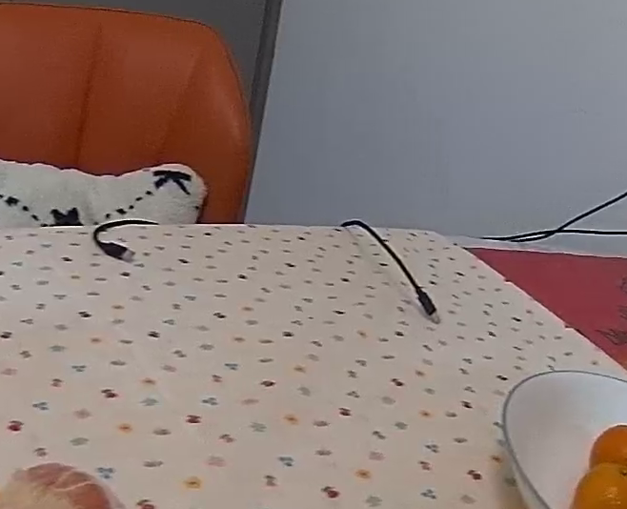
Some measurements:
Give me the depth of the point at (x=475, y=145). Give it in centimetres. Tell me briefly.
134.9 cm.
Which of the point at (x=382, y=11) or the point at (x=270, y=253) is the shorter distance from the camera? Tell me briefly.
The point at (x=270, y=253) is in front.
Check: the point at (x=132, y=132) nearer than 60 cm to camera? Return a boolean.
false
